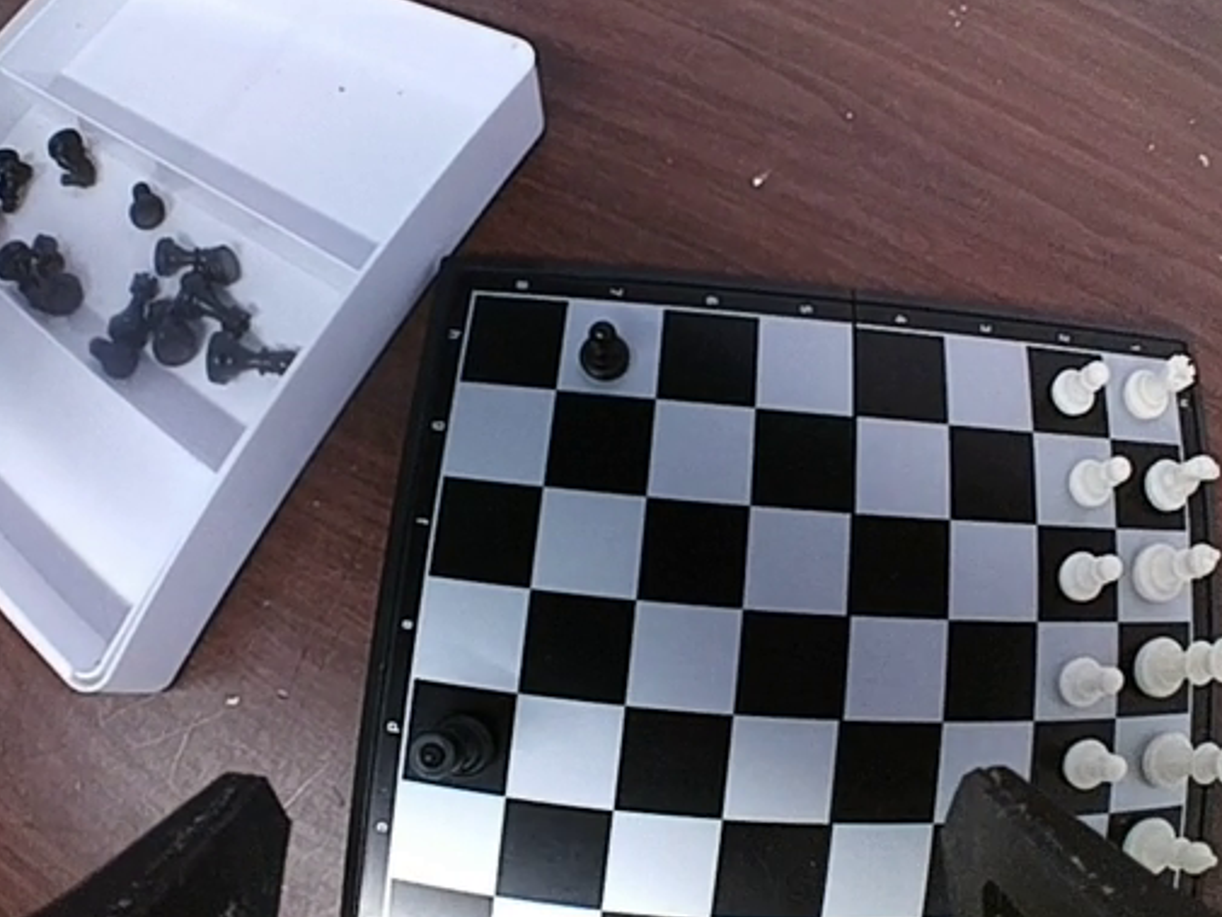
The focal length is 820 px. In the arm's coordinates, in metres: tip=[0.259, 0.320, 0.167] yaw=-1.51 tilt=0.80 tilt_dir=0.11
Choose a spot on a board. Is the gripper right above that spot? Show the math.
Board: at (731, 589)
Going straight down, the gripper lands at: (640, 764)
Offset right in the image ≈ 0.028 m
Offset up in the image ≈ 0.051 m
Image right, in the arm's axes = (cos(yaw), sin(yaw)) = (cos(-1.51), sin(-1.51)) = (0.061, -0.998)
Image up, in the arm's axes = (-sin(yaw), cos(yaw)) = (0.998, 0.061)
Move = offset right · image right + offset up · image up = 0.028 · (0.061, -0.998) + 0.051 · (0.998, 0.061) = (0.053, -0.025) m
Goal = tip + move = (0.259, 0.320) + (0.053, -0.025) = (0.312, 0.295) m
Distance to move = √(0.053² + (-0.025)²) = 0.059 m
Lined up (within 0.02 m)? 0.059 ≥ 0.02, so no
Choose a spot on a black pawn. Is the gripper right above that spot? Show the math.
Black pawn: at (453, 751)
Going straight down, the gripper lands at: (640, 764)
Offset right in the image ≈ -0.053 m
Offset up in the image ≈ 0.003 m
Image right, in the arm's axes = (cos(yaw), sin(yaw)) = (cos(-1.51), sin(-1.51)) = (0.061, -0.998)
Image up, in the arm's axes = (-sin(yaw), cos(yaw)) = (0.998, 0.061)
Move = offset right · image right + offset up · image up = -0.053 · (0.061, -0.998) + 0.003 · (0.998, 0.061) = (0.000, 0.053) m
Goal = tip + move = (0.259, 0.320) + (0.000, 0.053) = (0.259, 0.373) m
Distance to move = √(0.000² + 0.053²) = 0.053 m
Lined up (within 0.02 m)? 0.053 ≥ 0.02, so no
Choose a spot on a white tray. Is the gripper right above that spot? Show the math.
White tray: at (325, 124)
Going straight down, the gripper lands at: (640, 764)
Offset right in the image ≈ -0.125 m
Offset up in the image ≈ 0.241 m
Image right, in the arm's axes = (cos(yaw), sin(yaw)) = (cos(-1.51), sin(-1.51)) = (0.061, -0.998)
Image up, in the arm's axes = (-sin(yaw), cos(yaw)) = (0.998, 0.061)
Move = offset right · image right + offset up · image up = -0.125 · (0.061, -0.998) + 0.241 · (0.998, 0.061) = (0.233, 0.139) m
Goal = tip + move = (0.259, 0.320) + (0.233, 0.139) = (0.492, 0.459) m
Distance to move = √(0.233² + 0.139²) = 0.271 m
Lined up (within 0.02 m)? 0.271 ≥ 0.02, so no
